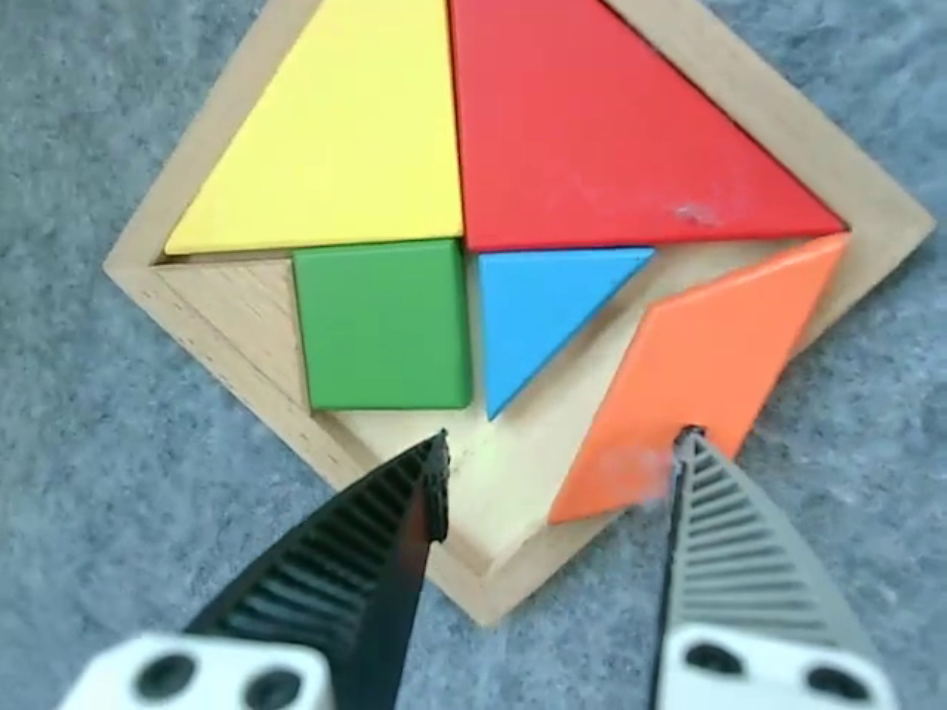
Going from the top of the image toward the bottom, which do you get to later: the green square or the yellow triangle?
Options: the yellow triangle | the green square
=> the green square
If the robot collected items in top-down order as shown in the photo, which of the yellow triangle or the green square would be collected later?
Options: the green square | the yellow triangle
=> the green square
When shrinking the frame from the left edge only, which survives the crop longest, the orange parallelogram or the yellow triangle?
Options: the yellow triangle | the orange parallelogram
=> the orange parallelogram
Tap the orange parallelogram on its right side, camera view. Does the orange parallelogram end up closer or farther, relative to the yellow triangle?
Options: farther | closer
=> closer
